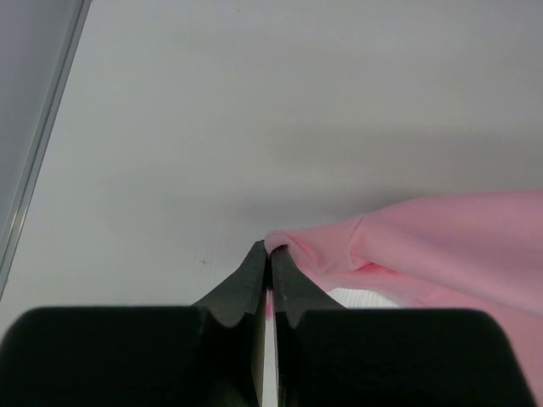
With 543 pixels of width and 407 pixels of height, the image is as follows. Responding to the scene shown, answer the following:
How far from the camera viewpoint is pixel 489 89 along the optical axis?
1.398ft

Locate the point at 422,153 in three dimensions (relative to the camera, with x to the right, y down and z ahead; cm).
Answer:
(18.7, -7.0, 41.9)

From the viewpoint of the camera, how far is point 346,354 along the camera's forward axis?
31 mm

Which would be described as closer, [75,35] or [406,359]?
[406,359]

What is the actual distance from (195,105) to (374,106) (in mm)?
237

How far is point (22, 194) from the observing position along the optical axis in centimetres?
46.3

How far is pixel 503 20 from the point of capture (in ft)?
1.439

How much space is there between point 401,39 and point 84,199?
0.476m

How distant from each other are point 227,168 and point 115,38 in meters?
0.258

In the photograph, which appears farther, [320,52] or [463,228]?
[320,52]

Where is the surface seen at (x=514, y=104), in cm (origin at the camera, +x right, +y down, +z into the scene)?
(30.8, -13.3, 42.1)

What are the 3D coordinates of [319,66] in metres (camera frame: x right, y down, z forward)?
(0.061, -0.190, 0.443)

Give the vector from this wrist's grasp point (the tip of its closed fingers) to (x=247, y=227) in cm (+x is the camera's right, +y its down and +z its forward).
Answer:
(-3.2, 0.6, 27.1)

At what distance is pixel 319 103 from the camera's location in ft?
1.429

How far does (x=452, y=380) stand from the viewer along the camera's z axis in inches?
1.15

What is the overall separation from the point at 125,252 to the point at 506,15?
0.592 metres

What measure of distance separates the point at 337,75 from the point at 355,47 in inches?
1.89

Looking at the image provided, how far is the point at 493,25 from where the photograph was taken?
43.9 cm

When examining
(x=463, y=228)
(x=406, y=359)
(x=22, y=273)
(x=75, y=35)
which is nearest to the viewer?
(x=406, y=359)

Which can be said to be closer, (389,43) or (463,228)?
(463,228)

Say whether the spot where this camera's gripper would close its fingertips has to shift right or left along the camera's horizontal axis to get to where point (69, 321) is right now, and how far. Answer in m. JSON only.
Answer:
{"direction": "left", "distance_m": 0.019}

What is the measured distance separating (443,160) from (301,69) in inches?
8.60

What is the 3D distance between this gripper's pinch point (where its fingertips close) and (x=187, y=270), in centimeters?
29.6

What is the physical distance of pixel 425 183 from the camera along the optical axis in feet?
1.353

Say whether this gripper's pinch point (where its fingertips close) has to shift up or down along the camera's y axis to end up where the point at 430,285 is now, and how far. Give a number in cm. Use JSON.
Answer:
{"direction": "down", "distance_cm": 6.9}

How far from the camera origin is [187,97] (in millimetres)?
450

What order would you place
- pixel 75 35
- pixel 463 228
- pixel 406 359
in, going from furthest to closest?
pixel 75 35 → pixel 463 228 → pixel 406 359
